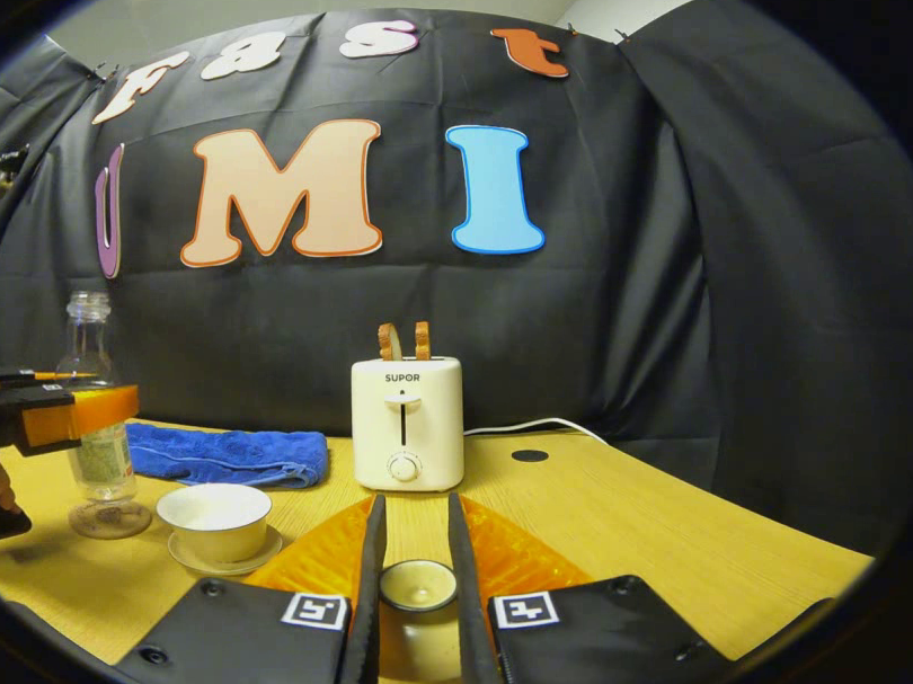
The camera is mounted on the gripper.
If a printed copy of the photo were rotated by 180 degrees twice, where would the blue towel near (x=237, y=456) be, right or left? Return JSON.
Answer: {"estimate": "left"}
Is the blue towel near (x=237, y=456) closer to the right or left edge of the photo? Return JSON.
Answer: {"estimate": "left"}
